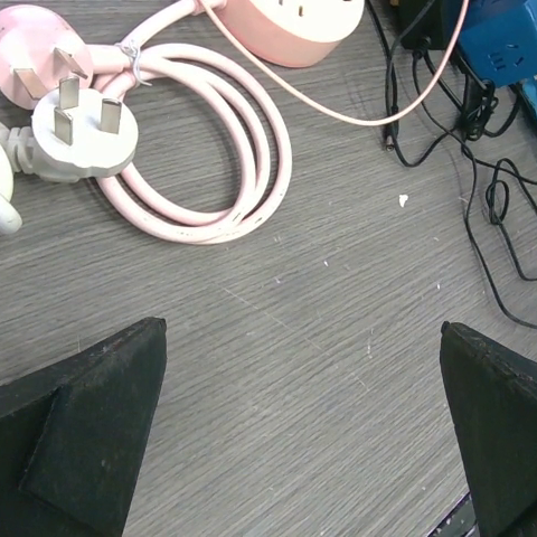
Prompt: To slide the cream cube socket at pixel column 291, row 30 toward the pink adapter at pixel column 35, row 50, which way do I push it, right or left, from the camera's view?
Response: left

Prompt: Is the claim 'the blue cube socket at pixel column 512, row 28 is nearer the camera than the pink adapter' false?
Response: yes

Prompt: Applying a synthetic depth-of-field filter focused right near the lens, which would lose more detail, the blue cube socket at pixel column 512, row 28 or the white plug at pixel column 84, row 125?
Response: the blue cube socket

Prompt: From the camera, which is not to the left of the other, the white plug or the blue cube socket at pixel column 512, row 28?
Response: the blue cube socket

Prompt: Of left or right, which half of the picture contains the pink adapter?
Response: left

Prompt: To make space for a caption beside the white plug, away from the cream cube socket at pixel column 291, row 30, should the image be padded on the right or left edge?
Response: left

